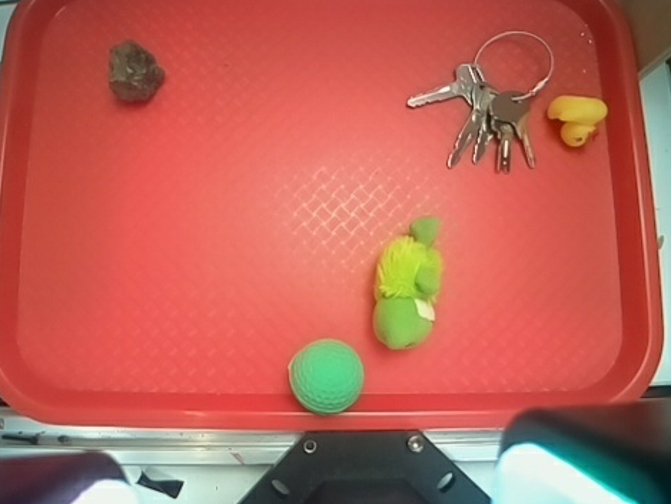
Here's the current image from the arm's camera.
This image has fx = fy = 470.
So is the spot at [225, 483] further from the camera than 6 inches, would you say? (Y/N) Y
Work out how far the spot at [522, 93] is from the camera's viewpoint. [inches] No need to be exact. Spell it out. Twelve inches
How far does the spot at [288, 199] lie from the point of view of this shot (inches)? No need to be exact. Spell it out. Twelve inches
I'd like the distance from the camera to the spot at [399, 195]. [inches] No need to be exact. Spell it out. Twelve inches
Judging from the image, how far is the spot at [408, 182] from the spot at [288, 199] (inches)? No need to be exact. Spell it out. Three inches
What distance is the spot at [408, 182] from the camera at (inches)? No need to be exact. Spell it out. Twelve inches
How far from the camera would you say the spot at [215, 108] is (inches)? No need to be exact. Spell it out. Twelve inches
